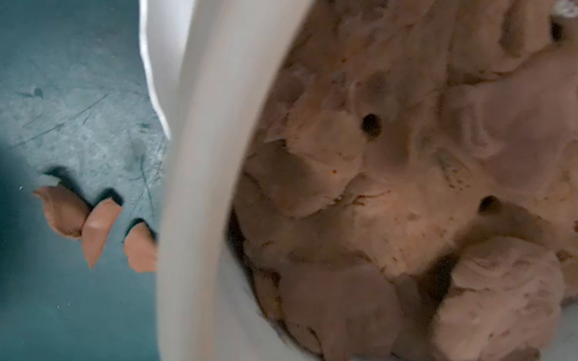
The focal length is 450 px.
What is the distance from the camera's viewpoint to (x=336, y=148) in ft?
0.370

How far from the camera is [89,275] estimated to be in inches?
10.42

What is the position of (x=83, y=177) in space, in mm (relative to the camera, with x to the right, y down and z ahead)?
(-107, -2, 236)

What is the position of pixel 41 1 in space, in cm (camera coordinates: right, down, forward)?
(-10.9, -7.4, 19.4)

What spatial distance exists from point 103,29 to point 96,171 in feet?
0.229

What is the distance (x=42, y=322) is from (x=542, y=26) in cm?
29.3

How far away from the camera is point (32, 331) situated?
27.8 cm

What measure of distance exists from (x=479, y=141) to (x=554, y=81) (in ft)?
0.074

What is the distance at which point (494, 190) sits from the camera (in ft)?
0.406

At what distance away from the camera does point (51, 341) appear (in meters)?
0.284

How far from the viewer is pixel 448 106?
0.372ft

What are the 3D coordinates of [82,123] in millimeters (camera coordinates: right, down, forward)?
(-102, -27, 222)

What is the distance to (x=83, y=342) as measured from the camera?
0.288 m

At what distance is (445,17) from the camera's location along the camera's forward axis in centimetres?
10.6

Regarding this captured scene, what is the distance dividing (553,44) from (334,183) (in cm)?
6.4

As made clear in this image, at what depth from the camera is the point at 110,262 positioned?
0.862 feet

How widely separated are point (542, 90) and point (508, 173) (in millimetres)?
22
